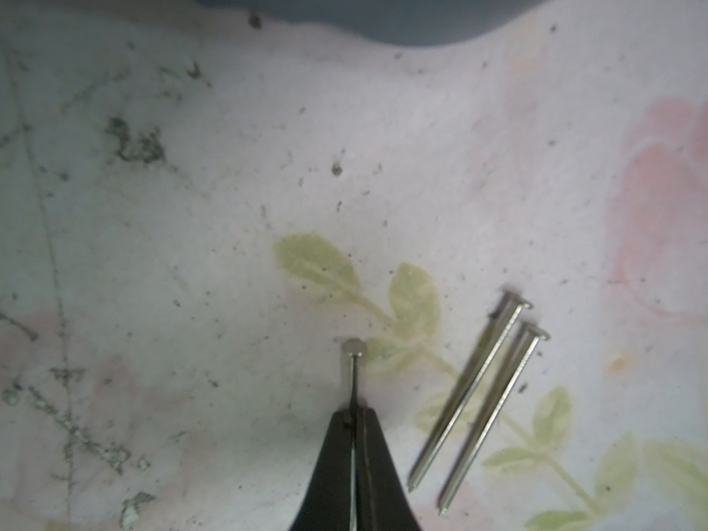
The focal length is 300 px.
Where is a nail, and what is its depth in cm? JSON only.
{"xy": [513, 303], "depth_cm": 9.0}
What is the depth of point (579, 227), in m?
0.09
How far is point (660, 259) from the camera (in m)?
0.09
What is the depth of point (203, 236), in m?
0.08
